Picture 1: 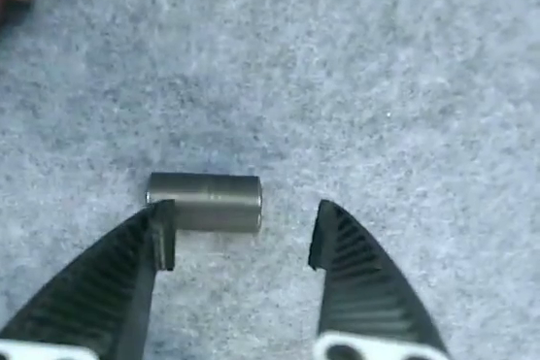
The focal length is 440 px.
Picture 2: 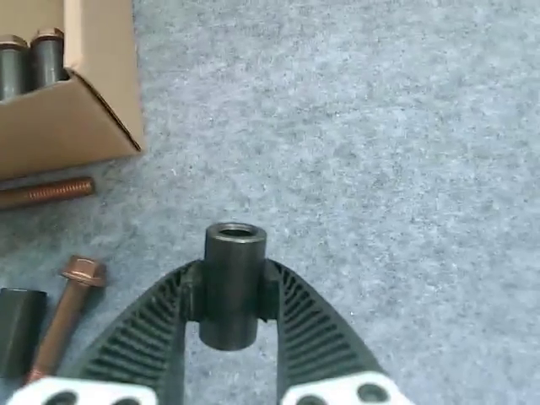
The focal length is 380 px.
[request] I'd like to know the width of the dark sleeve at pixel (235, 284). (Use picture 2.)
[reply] around 1.7 cm
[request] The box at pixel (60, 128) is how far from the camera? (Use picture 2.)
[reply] around 15.6 cm
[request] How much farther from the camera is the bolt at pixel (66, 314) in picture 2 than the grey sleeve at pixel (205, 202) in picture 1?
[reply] 2.8 cm
